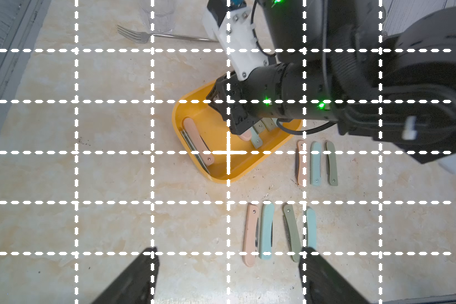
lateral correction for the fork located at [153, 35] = left
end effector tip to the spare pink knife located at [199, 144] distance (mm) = 265
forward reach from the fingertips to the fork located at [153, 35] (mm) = 402
